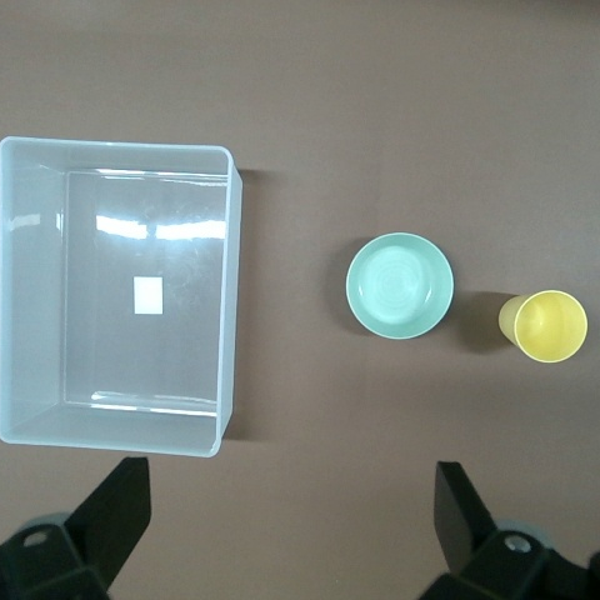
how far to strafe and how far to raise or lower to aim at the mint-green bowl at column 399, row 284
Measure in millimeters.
That's 101 mm to the right and 50 mm up.
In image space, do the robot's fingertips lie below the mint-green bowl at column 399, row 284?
Yes.
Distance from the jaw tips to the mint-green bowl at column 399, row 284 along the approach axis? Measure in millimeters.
429 mm or so.
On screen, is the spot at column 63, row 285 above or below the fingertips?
In the camera image, the spot at column 63, row 285 is above the fingertips.
